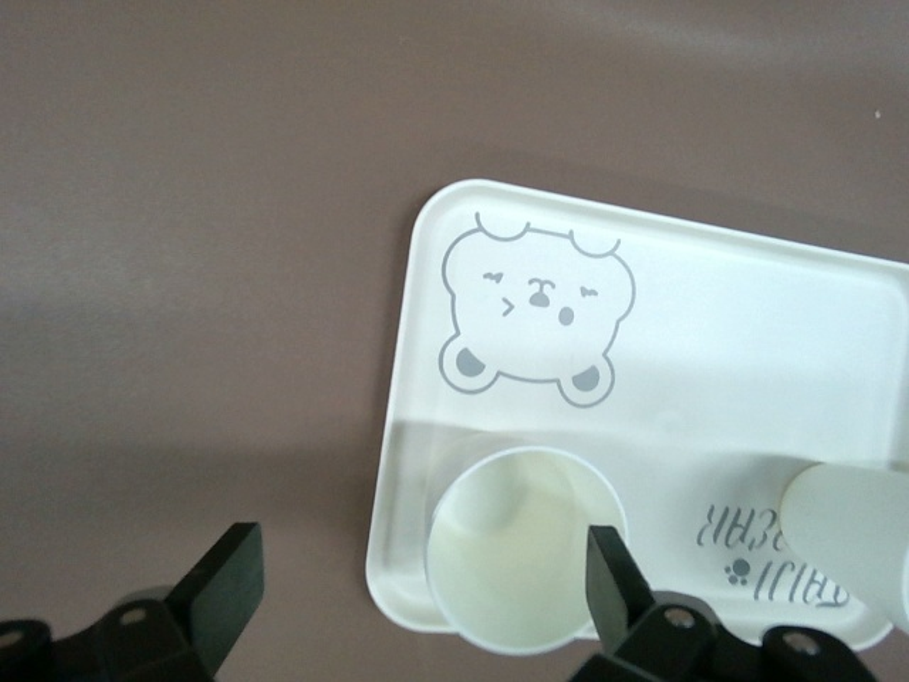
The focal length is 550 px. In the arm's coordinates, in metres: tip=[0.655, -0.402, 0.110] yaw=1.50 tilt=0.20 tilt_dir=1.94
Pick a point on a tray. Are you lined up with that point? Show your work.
Tray: at (412, 469)
Going straight down, the gripper lands at: (400, 474)
Offset right in the image ~ 0.007 m
Offset up in the image ~ 0.001 m
Image right, in the arm's axes = (cos(yaw), sin(yaw)) = (cos(1.50), sin(1.50)) = (0.071, 0.997)
Image up, in the arm's axes = (-sin(yaw), cos(yaw)) = (-0.997, 0.071)
Move = offset right * image right + offset up * image up = 0.007 * (0.071, 0.997) + 0.001 * (-0.997, 0.071) = (-0.001, 0.007) m
Goal = tip + move = (0.655, -0.402) + (-0.001, 0.007) = (0.654, -0.395) m
Distance to move = sqrt((-0.001)**2 + 0.007**2) = 0.007 m
Lined up (within 0.02 m)? 0.007 < 0.02, so yes
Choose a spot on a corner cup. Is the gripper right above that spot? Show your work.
Corner cup: at (521, 549)
Going straight down, the gripper lands at: (400, 474)
Offset right in the image ~ 0.060 m
Offset up in the image ~ -0.041 m
Image right, in the arm's axes = (cos(yaw), sin(yaw)) = (cos(1.50), sin(1.50)) = (0.071, 0.997)
Image up, in the arm's axes = (-sin(yaw), cos(yaw)) = (-0.997, 0.071)
Move = offset right * image right + offset up * image up = 0.060 * (0.071, 0.997) + (-0.041) * (-0.997, 0.071) = (0.045, 0.057) m
Goal = tip + move = (0.655, -0.402) + (0.045, 0.057) = (0.700, -0.345) m
Distance to move = sqrt(0.045**2 + 0.057**2) = 0.073 m
Lined up (within 0.02 m)? 0.073 >= 0.02, so no
